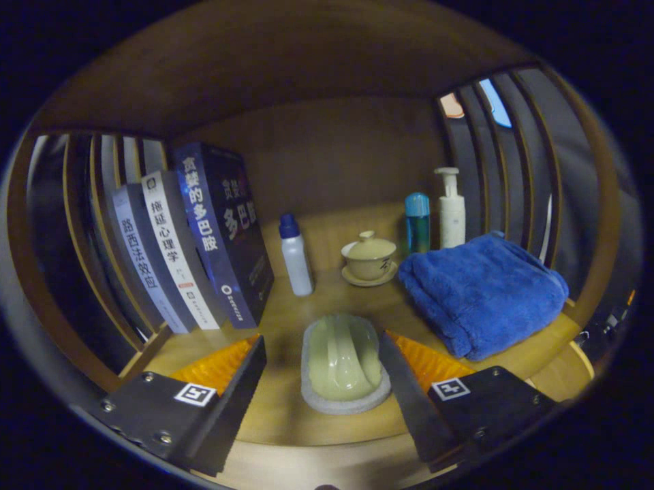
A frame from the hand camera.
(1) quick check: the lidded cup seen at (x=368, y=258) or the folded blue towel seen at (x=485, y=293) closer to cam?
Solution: The folded blue towel
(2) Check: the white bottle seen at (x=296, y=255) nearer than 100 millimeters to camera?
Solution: No
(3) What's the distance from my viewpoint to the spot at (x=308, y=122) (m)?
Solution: 0.323 meters
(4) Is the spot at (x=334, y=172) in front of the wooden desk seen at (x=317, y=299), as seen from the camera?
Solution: No
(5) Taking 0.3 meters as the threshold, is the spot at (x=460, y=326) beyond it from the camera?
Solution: No
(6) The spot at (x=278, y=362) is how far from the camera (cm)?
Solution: 19.1 centimeters
